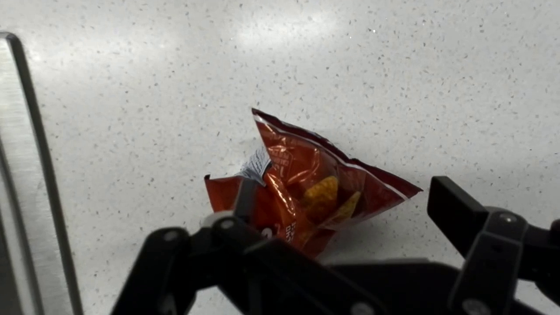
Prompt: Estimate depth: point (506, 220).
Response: 4.3 in.

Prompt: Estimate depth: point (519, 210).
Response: 11.1 in.

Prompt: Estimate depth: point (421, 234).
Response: 11.0 in.

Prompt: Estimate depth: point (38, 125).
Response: 9.7 in.

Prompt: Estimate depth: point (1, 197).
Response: 9.9 in.

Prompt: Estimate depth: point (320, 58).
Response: 10.0 in.

